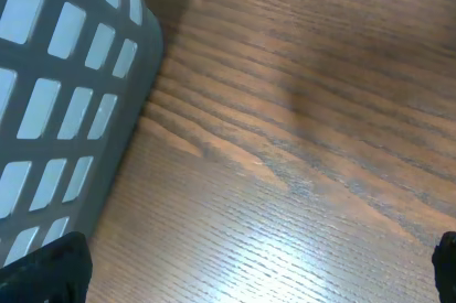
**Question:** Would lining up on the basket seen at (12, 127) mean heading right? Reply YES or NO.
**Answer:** NO

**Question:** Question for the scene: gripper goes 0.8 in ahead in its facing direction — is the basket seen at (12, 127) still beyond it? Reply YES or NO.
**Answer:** YES

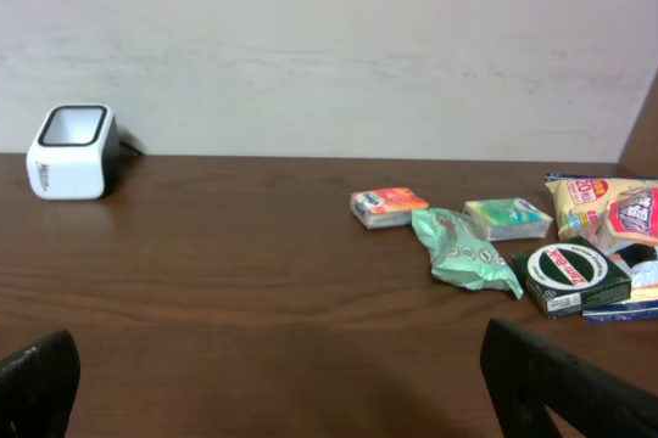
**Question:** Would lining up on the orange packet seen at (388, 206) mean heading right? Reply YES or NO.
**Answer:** YES

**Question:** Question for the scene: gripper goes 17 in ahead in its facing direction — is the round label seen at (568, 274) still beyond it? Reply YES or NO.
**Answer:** NO

